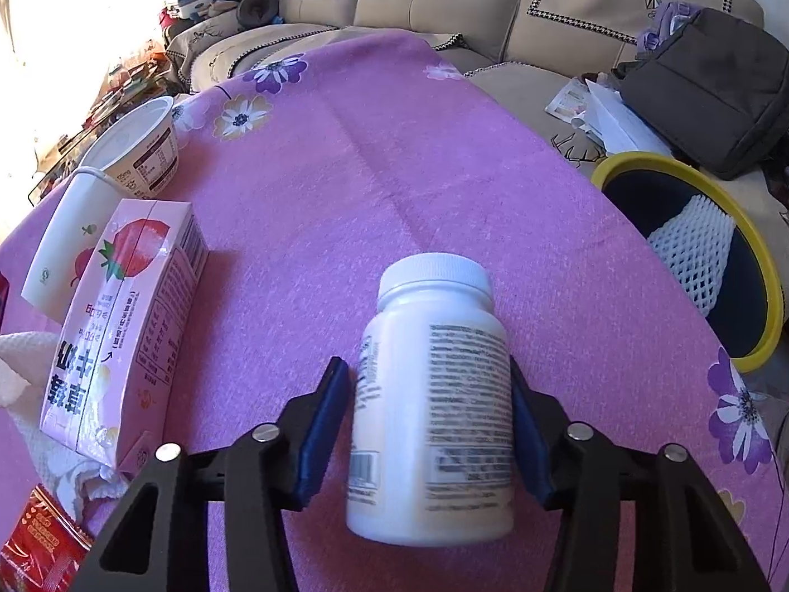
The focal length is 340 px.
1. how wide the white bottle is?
Somewhere near 43 mm.
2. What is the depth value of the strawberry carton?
Looks like 97 mm.
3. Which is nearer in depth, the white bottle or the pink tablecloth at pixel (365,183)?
The white bottle is closer.
